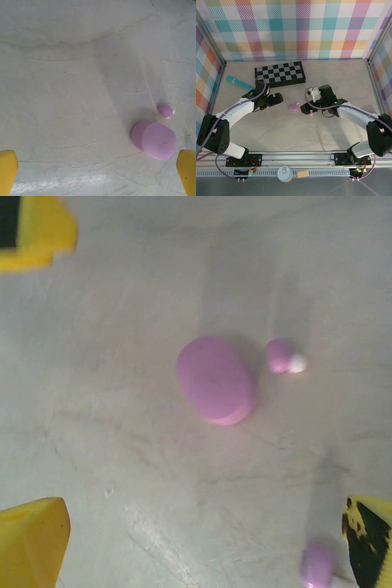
* **measured depth of the pink bud at <279, 355>:** 20 cm
* **the spot at <103, 374> depth value:** 27 cm
* **the spot at <372, 226> camera range:** 21 cm
* **the spot at <17, 577> distance to camera:** 7 cm
* **camera range to the spot at <47, 323>:** 32 cm
* **the spot at <262, 330> camera depth:** 22 cm
